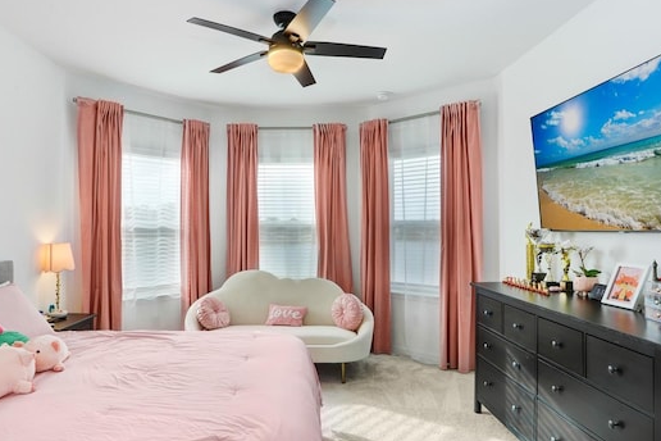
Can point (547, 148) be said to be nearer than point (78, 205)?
Yes

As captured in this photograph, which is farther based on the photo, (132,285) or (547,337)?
(132,285)

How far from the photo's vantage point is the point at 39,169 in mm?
3320

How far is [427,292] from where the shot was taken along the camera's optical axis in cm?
458

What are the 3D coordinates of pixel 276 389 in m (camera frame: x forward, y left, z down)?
(1.81, 0.24, 0.72)

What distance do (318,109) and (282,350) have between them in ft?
10.8

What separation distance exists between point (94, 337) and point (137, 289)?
1.74m

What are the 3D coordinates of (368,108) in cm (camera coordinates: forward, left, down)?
(500, -43, -130)

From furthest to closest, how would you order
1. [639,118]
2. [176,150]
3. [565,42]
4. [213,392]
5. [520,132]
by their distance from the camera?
[176,150], [520,132], [565,42], [639,118], [213,392]

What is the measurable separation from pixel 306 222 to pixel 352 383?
1900 mm

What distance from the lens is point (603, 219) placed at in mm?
2636

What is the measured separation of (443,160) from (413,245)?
3.10 feet

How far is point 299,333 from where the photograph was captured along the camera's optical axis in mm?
3898

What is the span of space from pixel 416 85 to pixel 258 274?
2.54 metres

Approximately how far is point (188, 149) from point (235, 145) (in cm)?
52

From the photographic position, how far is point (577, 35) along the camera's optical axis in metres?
2.95

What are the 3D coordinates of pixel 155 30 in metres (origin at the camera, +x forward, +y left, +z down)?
(2.97, 1.25, -1.35)

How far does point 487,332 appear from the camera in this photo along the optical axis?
309 cm

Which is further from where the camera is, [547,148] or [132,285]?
[132,285]

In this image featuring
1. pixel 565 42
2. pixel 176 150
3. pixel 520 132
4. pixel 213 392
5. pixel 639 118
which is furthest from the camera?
pixel 176 150

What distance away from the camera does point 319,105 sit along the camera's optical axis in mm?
4938

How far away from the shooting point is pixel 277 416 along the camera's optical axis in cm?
154

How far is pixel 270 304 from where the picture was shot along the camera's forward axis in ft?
14.5
